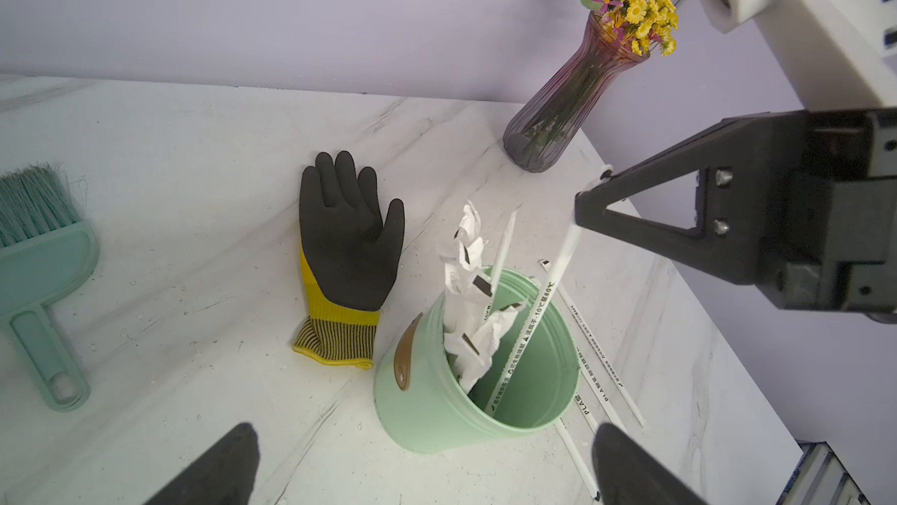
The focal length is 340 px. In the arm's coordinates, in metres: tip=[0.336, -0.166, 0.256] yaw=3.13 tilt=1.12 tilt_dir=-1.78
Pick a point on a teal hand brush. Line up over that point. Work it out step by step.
Teal hand brush: at (41, 250)
Spot straight below the gripper: (320, 484)
Error right in the picture ≈ -0.243 m
Error up in the picture ≈ 0.142 m
Picture right, in the arm's axes = (cos(yaw), sin(yaw)) = (cos(3.13), sin(3.13)) = (-1.000, 0.012)
Picture up, in the arm's axes = (-sin(yaw), cos(yaw)) = (-0.012, -1.000)
Move = error right × picture right + error up × picture up = -0.243 × (-1.000, 0.012) + 0.142 × (-0.012, -1.000) = (0.241, -0.145) m
Goal = tip + move = (0.336, -0.166) + (0.241, -0.145) = (0.577, -0.311) m
Length of the move = √(0.241² + (-0.145)²) = 0.281 m
Lined up to begin with (within 0.02 m)? 0.281 ≥ 0.02, so no
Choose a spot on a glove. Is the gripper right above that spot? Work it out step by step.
Glove: at (352, 244)
Spot straight below the gripper: (320, 484)
Error right in the picture ≈ -0.006 m, ignoring height (the point only appears right of the landing spot because of the viewpoint)
Error up in the picture ≈ 0.205 m
Picture right, in the arm's axes = (cos(yaw), sin(yaw)) = (cos(3.13), sin(3.13)) = (-1.000, 0.012)
Picture up, in the arm's axes = (-sin(yaw), cos(yaw)) = (-0.012, -1.000)
Move = error right × picture right + error up × picture up = -0.006 × (-1.000, 0.012) + 0.205 × (-0.012, -1.000) = (0.004, -0.205) m
Goal = tip + move = (0.336, -0.166) + (0.004, -0.205) = (0.340, -0.371) m
Length of the move = √(0.004² + (-0.205)²) = 0.205 m
Lined up (within 0.02 m)? 0.205 ≥ 0.02, so no
